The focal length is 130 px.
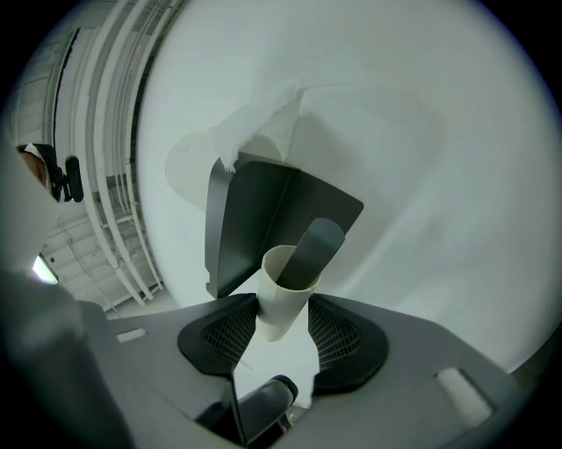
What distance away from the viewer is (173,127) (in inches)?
9.65

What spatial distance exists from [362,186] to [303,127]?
8.5cm

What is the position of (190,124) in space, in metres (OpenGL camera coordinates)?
(-0.193, 0.214, -0.205)

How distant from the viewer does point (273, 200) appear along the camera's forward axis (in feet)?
0.463

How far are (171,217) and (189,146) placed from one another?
1.418 ft

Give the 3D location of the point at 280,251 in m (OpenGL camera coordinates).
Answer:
(-0.001, -0.021, -0.105)

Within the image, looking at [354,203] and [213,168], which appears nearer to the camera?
[213,168]

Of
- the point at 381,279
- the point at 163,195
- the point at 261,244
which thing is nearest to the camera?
the point at 381,279

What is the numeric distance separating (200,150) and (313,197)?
0.114 m

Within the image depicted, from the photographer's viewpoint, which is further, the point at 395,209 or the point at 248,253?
the point at 248,253

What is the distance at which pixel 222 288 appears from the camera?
0.140 m

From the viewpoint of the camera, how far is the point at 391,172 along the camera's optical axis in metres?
0.095

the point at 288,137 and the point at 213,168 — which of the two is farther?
the point at 288,137

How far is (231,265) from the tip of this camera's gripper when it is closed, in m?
0.051

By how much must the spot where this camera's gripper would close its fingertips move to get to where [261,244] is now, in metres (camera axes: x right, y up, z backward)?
(-0.022, 0.027, -0.078)

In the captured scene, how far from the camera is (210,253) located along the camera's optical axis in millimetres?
103

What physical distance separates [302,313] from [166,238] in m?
0.678

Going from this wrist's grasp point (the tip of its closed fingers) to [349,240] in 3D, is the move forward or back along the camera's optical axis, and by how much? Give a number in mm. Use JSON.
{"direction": "forward", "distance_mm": 27}

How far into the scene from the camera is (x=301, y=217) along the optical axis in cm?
15.1

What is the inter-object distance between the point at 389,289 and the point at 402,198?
10.6cm

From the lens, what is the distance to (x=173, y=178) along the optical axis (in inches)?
4.22

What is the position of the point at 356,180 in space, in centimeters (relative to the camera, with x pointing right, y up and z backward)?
(7.1, 4.3, -11.4)

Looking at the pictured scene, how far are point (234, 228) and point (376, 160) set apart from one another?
0.137 m

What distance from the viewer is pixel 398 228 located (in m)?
0.105

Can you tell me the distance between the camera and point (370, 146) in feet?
0.320

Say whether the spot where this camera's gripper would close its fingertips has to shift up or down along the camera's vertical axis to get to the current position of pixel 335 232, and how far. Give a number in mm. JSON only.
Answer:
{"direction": "up", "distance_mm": 49}

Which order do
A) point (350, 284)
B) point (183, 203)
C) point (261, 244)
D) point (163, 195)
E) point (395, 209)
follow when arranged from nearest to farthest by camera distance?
1. point (395, 209)
2. point (350, 284)
3. point (261, 244)
4. point (183, 203)
5. point (163, 195)
